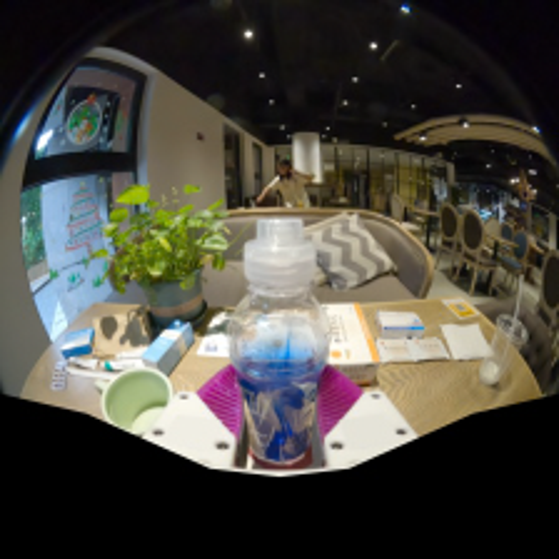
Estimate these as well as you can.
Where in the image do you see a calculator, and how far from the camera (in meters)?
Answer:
No calculator in view
Locate a pale green cup with one point.
Answer:
[133, 400]
Give the pixel coordinates of a wooden table.
Answer:
[425, 388]
Estimate, in the real 3D scene, the distance from pixel [403, 165] to pixel [442, 183]. Measure in meters. Leave out the unit.
Answer:
1.373
How far from the camera would you say pixel [345, 238] is (meters)? Leave out the unit.
Answer:
1.153
